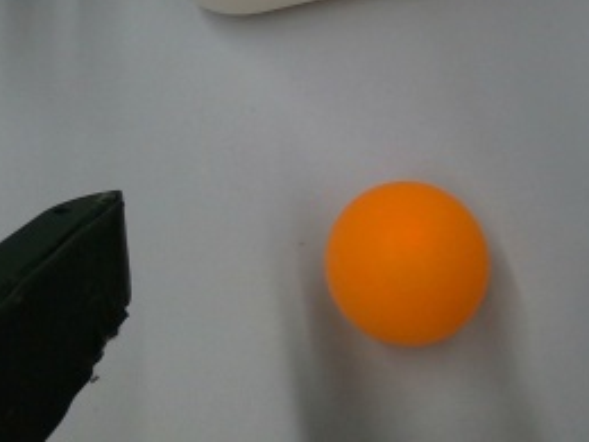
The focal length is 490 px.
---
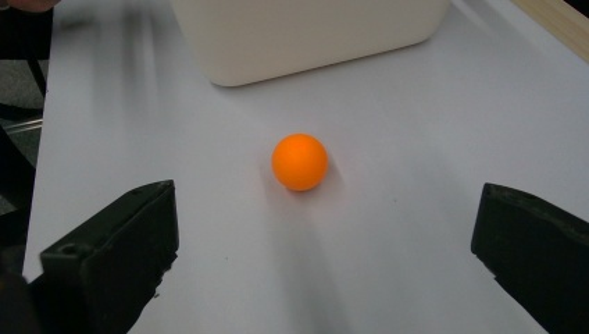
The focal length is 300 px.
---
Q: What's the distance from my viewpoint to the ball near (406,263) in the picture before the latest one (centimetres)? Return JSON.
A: {"answer_cm": 10.7}
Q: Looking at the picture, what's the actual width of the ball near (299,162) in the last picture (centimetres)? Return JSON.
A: {"answer_cm": 3.9}
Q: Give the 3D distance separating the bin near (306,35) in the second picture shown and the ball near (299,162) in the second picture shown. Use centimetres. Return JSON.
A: {"answer_cm": 11.5}
